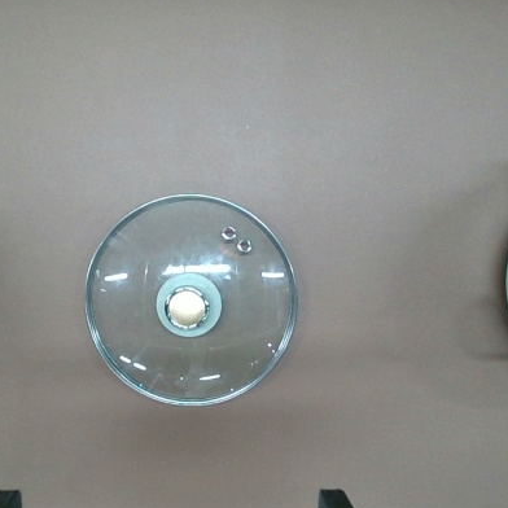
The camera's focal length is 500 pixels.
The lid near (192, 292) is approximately 23.5 centimetres in width.
